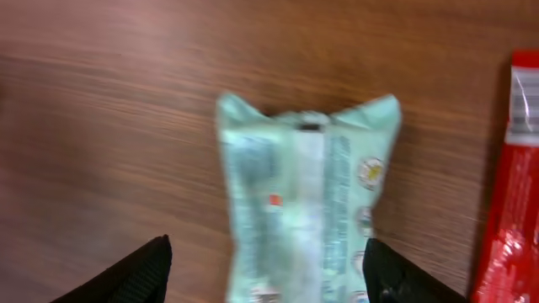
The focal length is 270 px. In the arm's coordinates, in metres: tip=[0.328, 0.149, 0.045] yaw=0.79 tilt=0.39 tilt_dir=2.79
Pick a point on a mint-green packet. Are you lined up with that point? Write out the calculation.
Mint-green packet: pixel (303, 211)
Spot straight below the gripper: (277, 223)
Gap right in the image ≈ 0.011 m
Gap up in the image ≈ 0.007 m
Image right, in the arm's axes = (cos(yaw), sin(yaw)) = (cos(0.79), sin(0.79)) = (0.704, 0.710)
Image up, in the arm's axes = (-sin(yaw), cos(yaw)) = (-0.710, 0.704)
Move = gap right * image right + gap up * image up = 0.011 * (0.704, 0.710) + 0.007 * (-0.710, 0.704) = (0.003, 0.013) m
Goal = tip + move = (0.328, 0.149) + (0.003, 0.013) = (0.331, 0.162) m
Distance to move = sqrt(0.003^2 + 0.013^2) = 0.013 m
Lined up (within 0.02 m)? 0.013 < 0.02, so yes
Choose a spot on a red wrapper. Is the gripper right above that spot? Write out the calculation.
Red wrapper: pixel (514, 194)
Spot straight below the gripper: (277, 223)
Gap right in the image ≈ 0.104 m
Gap up in the image ≈ 0.014 m
Image right, in the arm's axes = (cos(yaw), sin(yaw)) = (cos(0.79), sin(0.79)) = (0.704, 0.710)
Image up, in the arm's axes = (-sin(yaw), cos(yaw)) = (-0.710, 0.704)
Move = gap right * image right + gap up * image up = 0.104 * (0.704, 0.710) + 0.014 * (-0.710, 0.704) = (0.063, 0.084) m
Goal = tip + move = (0.328, 0.149) + (0.063, 0.084) = (0.391, 0.233) m
Distance to move = sqrt(0.063^2 + 0.084^2) = 0.105 m
Lined up (within 0.02 m)? 0.105 >= 0.02, so no
